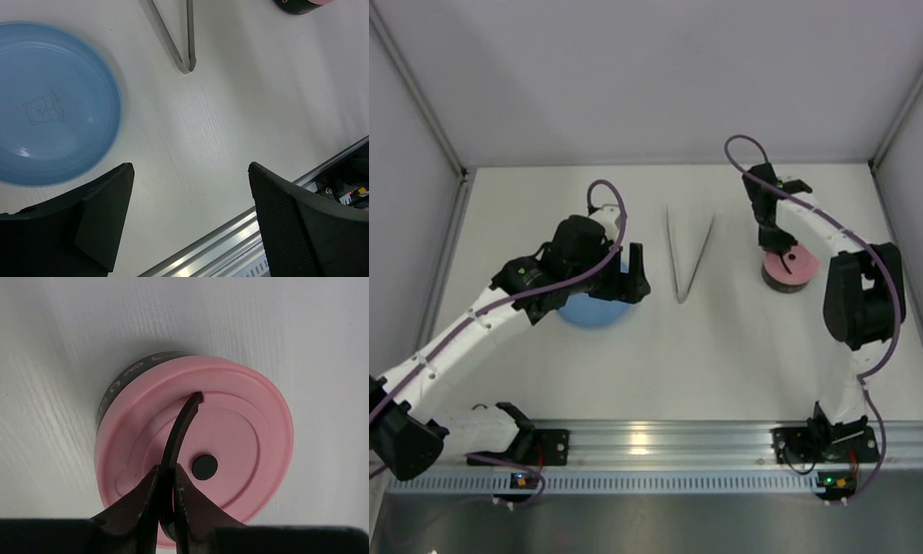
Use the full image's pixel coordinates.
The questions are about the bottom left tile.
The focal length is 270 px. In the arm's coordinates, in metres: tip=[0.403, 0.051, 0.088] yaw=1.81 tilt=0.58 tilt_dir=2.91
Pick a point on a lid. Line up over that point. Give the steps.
Lid: at (239, 436)
Going straight down, the gripper lands at: (158, 459)
Offset right in the image ~ 0.050 m
Offset up in the image ~ 0.010 m
Image right, in the arm's axes = (cos(yaw), sin(yaw)) = (cos(1.81), sin(1.81)) = (-0.237, 0.972)
Image up, in the arm's axes = (-sin(yaw), cos(yaw)) = (-0.972, -0.237)
Move = offset right * image right + offset up * image up = 0.050 * (-0.237, 0.972) + 0.010 * (-0.972, -0.237) = (-0.022, 0.046) m
New position = tip + move = (0.403, 0.051) + (-0.022, 0.046) = (0.381, 0.097) m
Distance to move = sqrt((-0.022)**2 + 0.046**2) = 0.051 m
Lined up before the move (within 0.02 m)? 0.051 >= 0.02, so no
